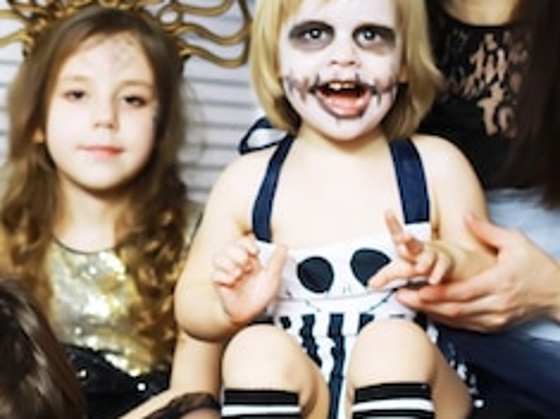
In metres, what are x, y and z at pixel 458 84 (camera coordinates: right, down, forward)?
(0.23, -0.16, 2.42)

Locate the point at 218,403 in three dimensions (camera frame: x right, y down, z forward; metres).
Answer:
(-0.08, 0.24, 2.33)

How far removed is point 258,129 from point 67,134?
0.27 metres

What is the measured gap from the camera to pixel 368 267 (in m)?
2.19

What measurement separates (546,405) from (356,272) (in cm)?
27

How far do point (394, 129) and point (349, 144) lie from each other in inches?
2.5

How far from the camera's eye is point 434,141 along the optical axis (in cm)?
226

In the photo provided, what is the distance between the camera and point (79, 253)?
2.62 meters

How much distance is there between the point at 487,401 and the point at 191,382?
385 millimetres

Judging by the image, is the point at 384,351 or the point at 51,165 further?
the point at 51,165

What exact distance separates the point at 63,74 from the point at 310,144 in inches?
19.1

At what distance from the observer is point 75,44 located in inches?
102

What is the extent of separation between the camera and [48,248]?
263 centimetres

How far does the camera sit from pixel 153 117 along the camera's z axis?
261cm

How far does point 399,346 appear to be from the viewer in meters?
2.05

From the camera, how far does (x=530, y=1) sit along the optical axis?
239 cm

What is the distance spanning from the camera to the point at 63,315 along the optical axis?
2592 millimetres

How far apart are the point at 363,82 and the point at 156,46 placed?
1.69 feet

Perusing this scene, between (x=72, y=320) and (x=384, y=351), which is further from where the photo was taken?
(x=72, y=320)

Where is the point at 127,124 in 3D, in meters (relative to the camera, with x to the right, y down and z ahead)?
(-0.21, -0.12, 2.58)

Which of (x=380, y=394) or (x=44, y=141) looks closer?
(x=380, y=394)
